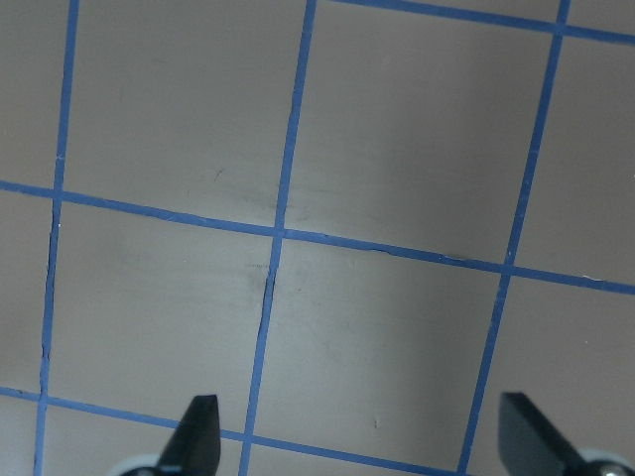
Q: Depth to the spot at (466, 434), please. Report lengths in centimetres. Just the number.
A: 50
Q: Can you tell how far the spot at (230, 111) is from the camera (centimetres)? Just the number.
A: 47
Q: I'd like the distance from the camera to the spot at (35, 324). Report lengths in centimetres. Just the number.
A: 51
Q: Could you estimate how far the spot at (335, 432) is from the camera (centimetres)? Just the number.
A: 51
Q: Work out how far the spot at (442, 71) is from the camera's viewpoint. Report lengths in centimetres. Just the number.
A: 45
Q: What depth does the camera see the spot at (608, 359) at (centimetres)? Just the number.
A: 48
